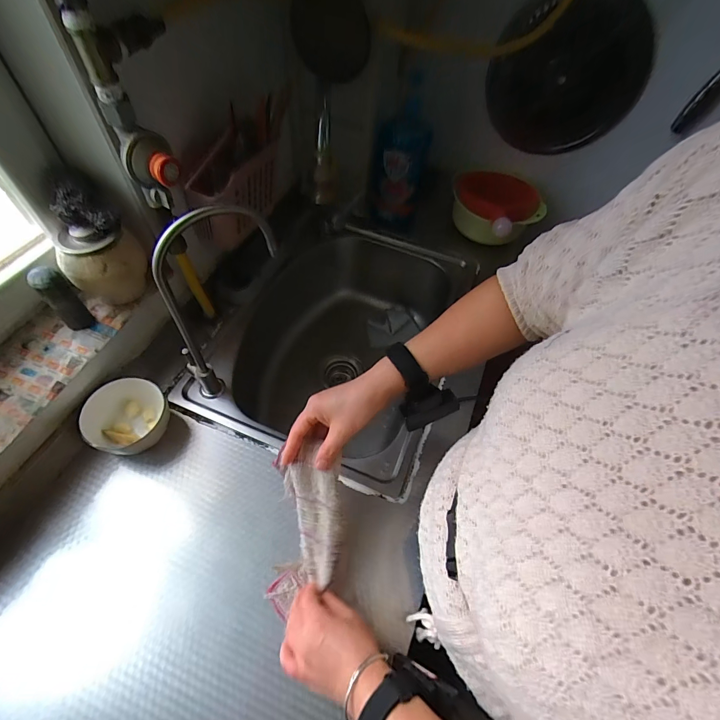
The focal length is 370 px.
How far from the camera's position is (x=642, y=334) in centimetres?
21.1

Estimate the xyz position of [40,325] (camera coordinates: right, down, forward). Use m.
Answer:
(-0.471, -0.049, 0.543)

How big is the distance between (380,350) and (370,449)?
0.290 metres

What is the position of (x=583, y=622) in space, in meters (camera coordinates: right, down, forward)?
(0.105, 0.125, 0.172)

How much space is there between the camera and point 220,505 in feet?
1.721

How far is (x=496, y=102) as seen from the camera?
2.495 ft

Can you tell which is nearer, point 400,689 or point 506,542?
point 506,542

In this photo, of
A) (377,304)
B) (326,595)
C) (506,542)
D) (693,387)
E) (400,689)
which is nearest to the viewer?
(693,387)

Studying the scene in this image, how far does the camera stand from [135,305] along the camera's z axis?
573 mm

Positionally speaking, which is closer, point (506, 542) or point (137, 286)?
point (506, 542)

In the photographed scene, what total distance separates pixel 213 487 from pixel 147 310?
0.973 feet

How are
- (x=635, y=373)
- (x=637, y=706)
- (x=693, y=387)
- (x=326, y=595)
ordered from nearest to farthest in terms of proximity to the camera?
(x=637, y=706) → (x=693, y=387) → (x=635, y=373) → (x=326, y=595)

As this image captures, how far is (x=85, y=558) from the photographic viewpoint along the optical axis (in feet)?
1.555

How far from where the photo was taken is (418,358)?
0.431 m

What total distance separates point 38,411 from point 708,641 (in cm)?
63.7

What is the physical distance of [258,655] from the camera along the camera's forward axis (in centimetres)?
43.3

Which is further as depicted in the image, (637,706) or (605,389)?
(605,389)

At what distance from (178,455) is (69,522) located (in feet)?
0.515

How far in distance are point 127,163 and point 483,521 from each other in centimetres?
52.1

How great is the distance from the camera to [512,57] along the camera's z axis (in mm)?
685

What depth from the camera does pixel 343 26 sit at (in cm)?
55.9

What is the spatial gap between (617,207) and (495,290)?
149 mm

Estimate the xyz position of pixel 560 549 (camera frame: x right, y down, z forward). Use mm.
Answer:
(108, 103, 197)
